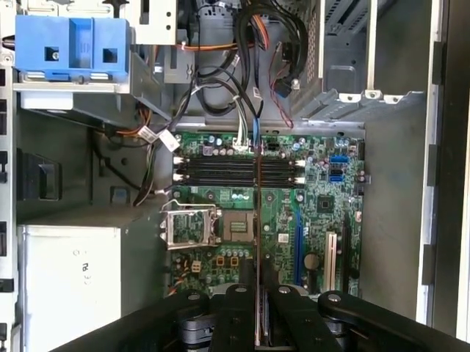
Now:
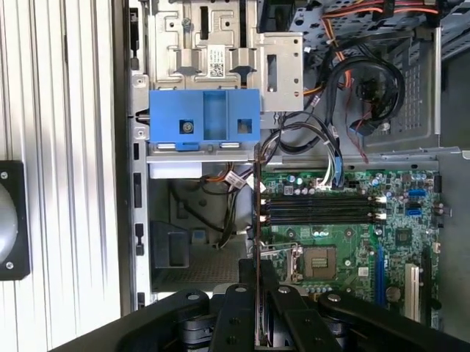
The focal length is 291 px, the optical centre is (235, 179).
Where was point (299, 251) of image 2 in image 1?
[218, 213]
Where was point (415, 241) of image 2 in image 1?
[337, 209]
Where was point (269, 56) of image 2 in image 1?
out of view
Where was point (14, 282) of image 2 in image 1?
out of view
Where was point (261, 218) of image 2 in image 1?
[176, 177]
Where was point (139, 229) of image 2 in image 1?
[3, 157]
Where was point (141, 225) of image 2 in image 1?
[5, 153]
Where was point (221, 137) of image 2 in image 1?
[86, 66]
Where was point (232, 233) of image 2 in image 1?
[150, 192]
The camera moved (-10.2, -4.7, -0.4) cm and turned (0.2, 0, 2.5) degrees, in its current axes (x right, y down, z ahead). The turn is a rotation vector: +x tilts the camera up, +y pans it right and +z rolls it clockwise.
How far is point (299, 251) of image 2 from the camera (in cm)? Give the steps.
In image 1: (218, 213)
Lens distortion: small
Corrected for the turn = (218, 213) rotated by (-0.2, 0, -2.5) degrees = (220, 215)
Disparity in x = 220 − 299 = -79 px
Pixels from centre = 220 − 235 = -15 px
Depth = (focal length × move right − pixels from centre × move ahead) / disparity = (291 × (-10.2) − (-15) × (-0.4)) / (-79) = (-2968.2 − 6) / (-79) = -2974.2 / (-79) = 37.6 cm
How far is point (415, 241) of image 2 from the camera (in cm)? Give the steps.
In image 1: (337, 209)
Lens distortion: small
Corrected for the turn = (337, 209) rotated by (-0.2, 0, -2.5) degrees = (338, 206)
Disparity in x = 338 − 415 = -77 px
Pixels from centre = 338 − 235 = 103 px
Depth = (focal length × move right − pixels from centre × move ahead) / disparity = (291 × (-10.2) − 103 × (-0.4)) / (-77) = (-2968.2 − (-41.2)) / (-77) = -2927 / (-77) = 38.0 cm
